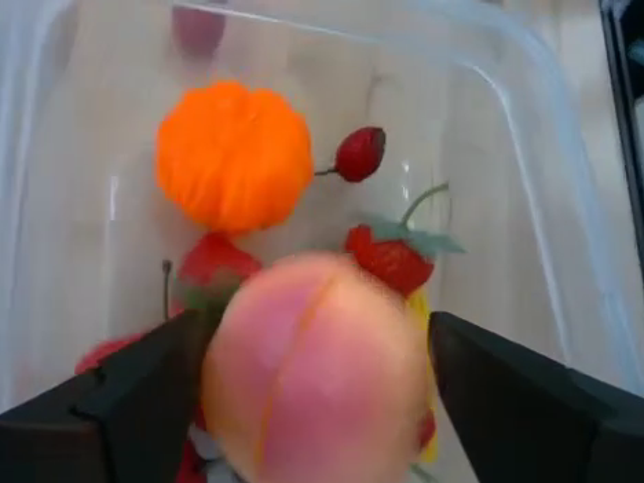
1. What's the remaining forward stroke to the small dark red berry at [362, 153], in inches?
It's 3.2 in.
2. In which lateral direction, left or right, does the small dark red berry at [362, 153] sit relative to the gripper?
From what I can see, right.
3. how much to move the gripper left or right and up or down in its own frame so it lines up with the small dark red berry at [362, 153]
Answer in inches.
It's 0.9 in to the right and 1.3 in up in the gripper's frame.
